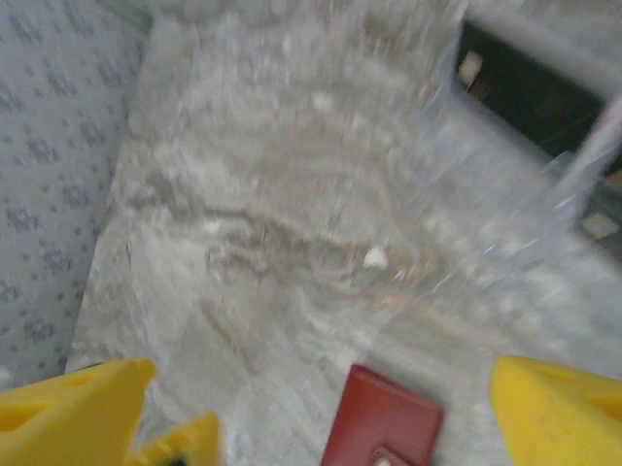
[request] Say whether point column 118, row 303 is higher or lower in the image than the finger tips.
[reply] higher
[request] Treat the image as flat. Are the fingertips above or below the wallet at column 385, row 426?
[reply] above
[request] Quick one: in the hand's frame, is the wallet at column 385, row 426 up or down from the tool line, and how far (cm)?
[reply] down 17.0
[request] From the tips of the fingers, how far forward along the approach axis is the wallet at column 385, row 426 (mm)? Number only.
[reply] 117
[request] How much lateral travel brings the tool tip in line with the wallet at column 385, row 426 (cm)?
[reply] right 5.2
